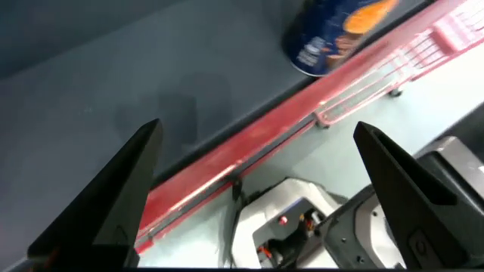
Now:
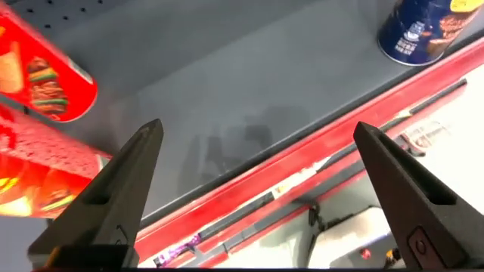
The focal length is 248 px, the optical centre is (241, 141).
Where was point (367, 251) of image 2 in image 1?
[283, 218]
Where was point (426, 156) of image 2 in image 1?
[330, 129]
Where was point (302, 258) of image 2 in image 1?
[228, 233]
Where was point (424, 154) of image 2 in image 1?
[328, 127]
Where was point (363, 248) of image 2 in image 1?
[280, 216]
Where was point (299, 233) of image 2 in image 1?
[224, 209]
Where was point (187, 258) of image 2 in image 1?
hidden
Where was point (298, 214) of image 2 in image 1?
[223, 191]
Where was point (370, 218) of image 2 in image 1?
[285, 188]
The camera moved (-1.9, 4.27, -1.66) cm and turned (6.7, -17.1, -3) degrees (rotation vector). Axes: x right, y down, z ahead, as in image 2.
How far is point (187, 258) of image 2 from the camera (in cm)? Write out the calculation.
Match in image 1: hidden, so can't triangulate
Estimated depth ≈ 60.9 cm
